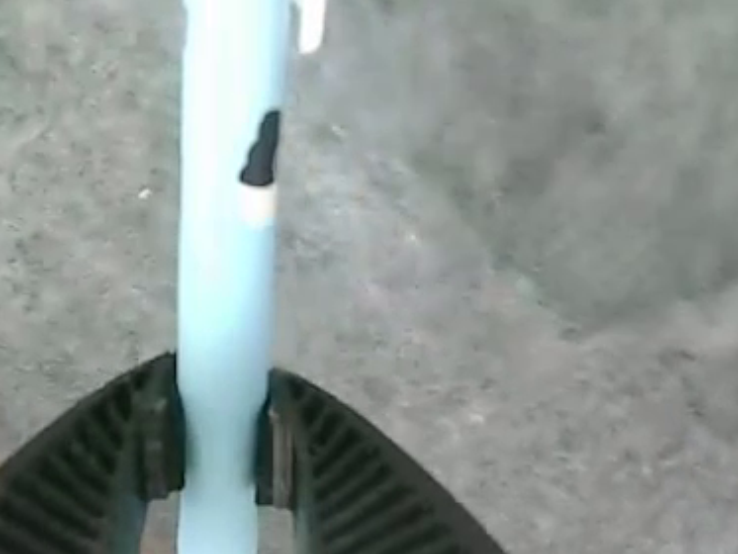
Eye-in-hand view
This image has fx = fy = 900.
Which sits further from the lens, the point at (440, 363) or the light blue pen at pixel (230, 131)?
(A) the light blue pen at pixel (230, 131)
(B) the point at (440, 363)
B
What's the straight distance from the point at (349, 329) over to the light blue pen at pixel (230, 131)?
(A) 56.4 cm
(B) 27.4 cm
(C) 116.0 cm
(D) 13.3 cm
D
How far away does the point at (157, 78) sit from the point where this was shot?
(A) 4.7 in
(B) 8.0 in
B
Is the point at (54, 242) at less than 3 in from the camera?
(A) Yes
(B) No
B
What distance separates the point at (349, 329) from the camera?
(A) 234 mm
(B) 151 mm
A
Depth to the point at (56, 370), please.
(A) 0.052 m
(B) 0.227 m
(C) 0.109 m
B
